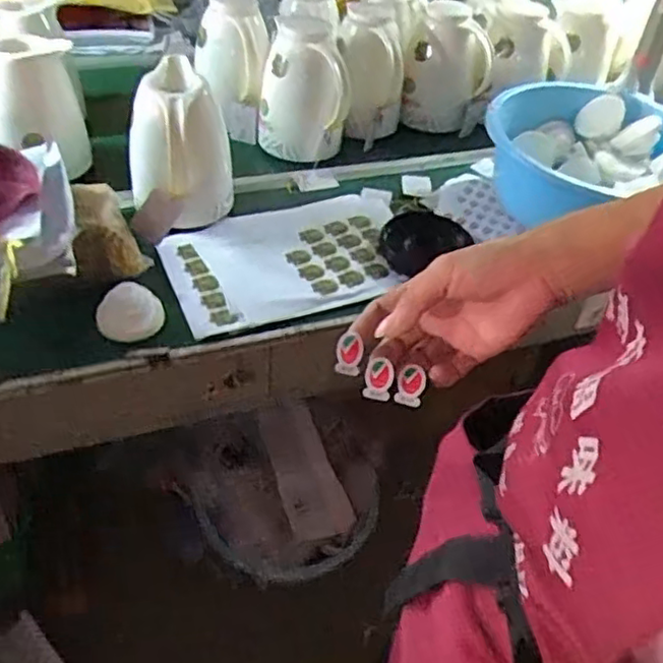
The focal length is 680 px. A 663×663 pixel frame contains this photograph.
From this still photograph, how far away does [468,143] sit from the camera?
134.6 cm

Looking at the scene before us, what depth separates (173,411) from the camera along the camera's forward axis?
3.152ft

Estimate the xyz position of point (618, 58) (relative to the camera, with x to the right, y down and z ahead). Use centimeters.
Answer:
(58.7, -55.7, 137.9)

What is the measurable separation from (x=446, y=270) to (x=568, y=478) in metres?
0.205

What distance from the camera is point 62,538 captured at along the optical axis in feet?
4.407

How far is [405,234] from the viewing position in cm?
100.9

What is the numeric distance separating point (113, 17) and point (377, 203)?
0.931 m

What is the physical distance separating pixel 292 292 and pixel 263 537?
0.616 meters

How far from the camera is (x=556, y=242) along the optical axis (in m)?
0.462

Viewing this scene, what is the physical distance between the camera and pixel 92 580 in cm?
133.4

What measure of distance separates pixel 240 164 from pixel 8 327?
62.7 centimetres

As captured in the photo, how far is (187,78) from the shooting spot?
984 millimetres

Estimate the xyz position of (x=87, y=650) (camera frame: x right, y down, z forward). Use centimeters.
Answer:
(-45.6, 59.8, 126.6)

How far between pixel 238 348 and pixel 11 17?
0.731 m

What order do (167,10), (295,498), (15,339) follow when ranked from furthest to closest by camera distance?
(167,10) > (295,498) > (15,339)

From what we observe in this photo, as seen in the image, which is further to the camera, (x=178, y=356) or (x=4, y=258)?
(x=178, y=356)

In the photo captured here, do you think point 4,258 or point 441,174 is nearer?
point 4,258

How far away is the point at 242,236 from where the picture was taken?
1.036 metres

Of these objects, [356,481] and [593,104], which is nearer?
[593,104]

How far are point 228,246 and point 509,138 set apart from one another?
0.527 metres

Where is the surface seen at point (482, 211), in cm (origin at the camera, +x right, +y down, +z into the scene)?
(25.0, -19.9, 111.7)

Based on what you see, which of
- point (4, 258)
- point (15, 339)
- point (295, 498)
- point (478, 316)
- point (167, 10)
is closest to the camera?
point (478, 316)

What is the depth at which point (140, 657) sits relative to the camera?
128.7 cm
